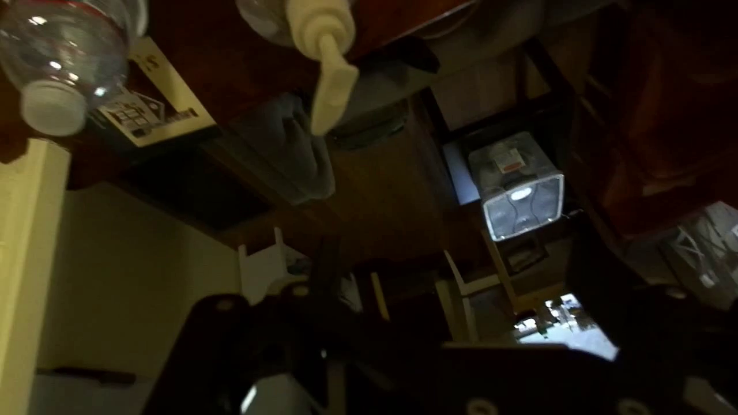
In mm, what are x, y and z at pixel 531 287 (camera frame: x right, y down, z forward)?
(1386, 682, 3694)

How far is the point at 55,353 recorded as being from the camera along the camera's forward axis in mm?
1480

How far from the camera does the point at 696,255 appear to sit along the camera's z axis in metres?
3.064

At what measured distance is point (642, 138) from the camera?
1.956 meters

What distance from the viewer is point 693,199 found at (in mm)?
2357

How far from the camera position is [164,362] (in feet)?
6.181

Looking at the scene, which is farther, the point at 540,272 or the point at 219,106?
the point at 540,272

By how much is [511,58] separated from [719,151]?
963 mm

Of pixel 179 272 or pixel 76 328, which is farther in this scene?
pixel 179 272

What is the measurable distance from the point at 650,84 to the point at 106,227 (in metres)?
2.351

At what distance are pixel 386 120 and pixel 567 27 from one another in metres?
0.938

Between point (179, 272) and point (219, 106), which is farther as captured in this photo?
point (179, 272)

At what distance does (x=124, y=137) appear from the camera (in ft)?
1.668

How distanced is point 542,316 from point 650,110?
1812mm

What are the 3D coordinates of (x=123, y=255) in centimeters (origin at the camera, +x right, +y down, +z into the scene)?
(-112.5, 21.0, 191.4)

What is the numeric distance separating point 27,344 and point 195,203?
6.571 feet

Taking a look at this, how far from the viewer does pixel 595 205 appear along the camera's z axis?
272.8 cm

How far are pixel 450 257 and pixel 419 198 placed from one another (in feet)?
3.854

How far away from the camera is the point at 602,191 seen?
2.517 meters

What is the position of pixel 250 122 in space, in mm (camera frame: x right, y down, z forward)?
(-298, -212, 1032)

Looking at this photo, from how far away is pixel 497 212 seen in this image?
170.6 centimetres

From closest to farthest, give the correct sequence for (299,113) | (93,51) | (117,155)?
(93,51), (117,155), (299,113)

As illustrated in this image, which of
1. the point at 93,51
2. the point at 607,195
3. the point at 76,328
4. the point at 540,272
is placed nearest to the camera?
the point at 93,51
